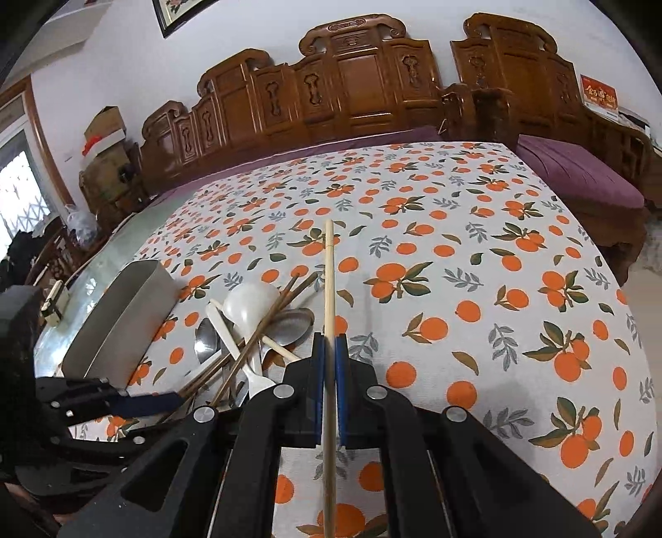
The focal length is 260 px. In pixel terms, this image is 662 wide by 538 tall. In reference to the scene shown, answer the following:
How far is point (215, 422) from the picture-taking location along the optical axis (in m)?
0.063

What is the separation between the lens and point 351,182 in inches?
15.92

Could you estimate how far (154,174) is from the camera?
5.144ft

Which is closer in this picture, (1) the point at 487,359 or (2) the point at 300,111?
(1) the point at 487,359

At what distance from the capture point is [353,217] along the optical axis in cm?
32.0

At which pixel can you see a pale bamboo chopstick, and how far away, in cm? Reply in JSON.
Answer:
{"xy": [329, 282], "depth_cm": 14.6}

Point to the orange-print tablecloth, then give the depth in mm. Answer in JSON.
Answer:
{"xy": [476, 290], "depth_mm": 193}

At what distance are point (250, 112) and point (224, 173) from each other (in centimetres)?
38.1

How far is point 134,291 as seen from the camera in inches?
12.73

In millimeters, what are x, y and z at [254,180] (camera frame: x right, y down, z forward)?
(-180, -238, 565)

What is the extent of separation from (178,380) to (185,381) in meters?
0.012

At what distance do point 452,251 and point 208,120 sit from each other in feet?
5.323

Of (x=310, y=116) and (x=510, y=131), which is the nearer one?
(x=510, y=131)

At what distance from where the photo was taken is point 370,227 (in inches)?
11.63

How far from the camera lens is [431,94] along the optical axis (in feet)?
2.801

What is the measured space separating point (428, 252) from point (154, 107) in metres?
2.138

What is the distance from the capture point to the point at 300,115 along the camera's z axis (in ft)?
3.566

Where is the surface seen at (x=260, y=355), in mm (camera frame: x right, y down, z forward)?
(-54, 60, 189)

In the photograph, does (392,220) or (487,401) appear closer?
(487,401)
